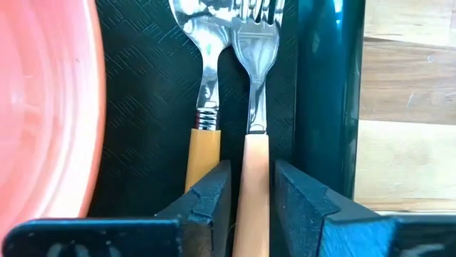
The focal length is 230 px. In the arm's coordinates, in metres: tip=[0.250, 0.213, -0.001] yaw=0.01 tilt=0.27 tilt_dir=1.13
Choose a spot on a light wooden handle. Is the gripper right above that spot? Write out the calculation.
Light wooden handle: at (254, 164)
Where the gripper would land: (254, 168)
Gap right in the image ≈ -0.001 m
Gap up in the image ≈ 0.004 m
Image right, in the arm's axes = (cos(yaw), sin(yaw)) = (cos(0.01), sin(0.01)) = (1.000, 0.010)
Image up, in the arm's axes = (-sin(yaw), cos(yaw)) = (-0.010, 1.000)
Move = gap right × image right + gap up × image up = -0.001 × (1.000, 0.010) + 0.004 × (-0.010, 1.000) = (-0.001, 0.004) m
New position = tip + move = (0.250, 0.213) + (-0.001, 0.004) = (0.249, 0.217) m
Distance to move = √((-0.001)² + 0.004²) = 0.004 m
Lined up (within 0.02 m)? 0.004 < 0.02, so yes
